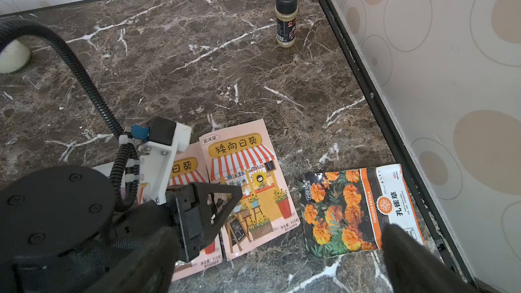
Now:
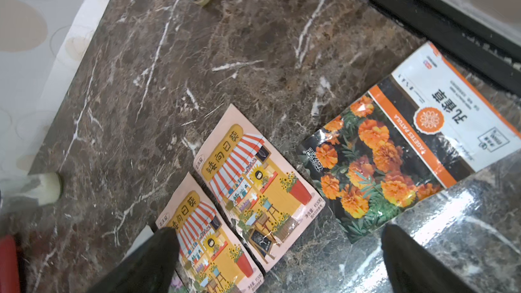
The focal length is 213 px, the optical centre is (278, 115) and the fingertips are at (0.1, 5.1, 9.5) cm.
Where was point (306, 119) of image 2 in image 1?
[314, 161]
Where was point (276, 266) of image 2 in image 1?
[239, 256]
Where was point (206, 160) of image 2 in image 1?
[219, 141]
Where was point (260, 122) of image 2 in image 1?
[281, 142]
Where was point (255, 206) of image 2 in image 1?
[244, 200]
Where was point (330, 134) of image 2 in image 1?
[326, 180]
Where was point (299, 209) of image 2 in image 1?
[278, 219]
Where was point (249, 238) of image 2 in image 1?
[228, 222]
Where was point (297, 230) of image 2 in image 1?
[270, 235]
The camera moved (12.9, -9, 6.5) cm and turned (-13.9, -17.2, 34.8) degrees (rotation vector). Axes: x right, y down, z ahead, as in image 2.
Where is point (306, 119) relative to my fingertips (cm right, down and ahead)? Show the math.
Same point in image 1: (314, 161)
Lens distortion: small
With the camera's turn undone = (314, 161) rotated by (13.9, 17.2, -34.8) degrees = (388, 62)
Disparity in x = 388 − 306 = 82 px
Pixels from centre = 388 − 278 = 110 px
Depth = (focal length × move right − pixels from centre × move ahead) / disparity = (213 × 12.9 − 110 × 6.5) / 82 = (2747.7 − 715) / 82 = 2032.7 / 82 = 24.8 cm
Right of the camera = (x − centre x) × depth / focal length = (306 − 278) × 24.8 / 213 = 3.3 cm
Down from the camera = (y − centre y) × depth / focal length = (119 − 115) × 24.8 / 213 = 0.5 cm
From the fingertips = (right, down, depth) − fingertips = (3.3, 0.5, 24.8) − (0.1, 5.1, 9.5) = (3.2, -4.6, 15.3) cm
Would closing now pinch that exact spot? no
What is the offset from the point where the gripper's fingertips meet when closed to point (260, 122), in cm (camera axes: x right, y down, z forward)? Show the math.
Same point in image 1: (281, 142)
Lens distortion: small
With the camera's turn undone = (281, 142) rotated by (13.9, 17.2, -34.8) degrees = (344, 66)
Disparity in x = 344 − 260 = 84 px
Pixels from centre = 344 − 278 = 66 px
Depth = (focal length × move right − pixels from centre × move ahead) / disparity = (213 × 12.9 − 66 × 6.5) / 84 = (2747.7 − 429) / 84 = 2318.7 / 84 = 27.6 cm
Right of the camera = (x − centre x) × depth / focal length = (260 − 278) × 27.6 / 213 = -2.3 cm
Down from the camera = (y − centre y) × depth / focal length = (122 − 115) × 27.6 / 213 = 0.9 cm
From the fingertips = (right, down, depth) − fingertips = (-2.3, 0.9, 27.6) − (0.1, 5.1, 9.5) = (-2.4, -4.2, 18.1) cm
Would closing now pinch that exact spot? no
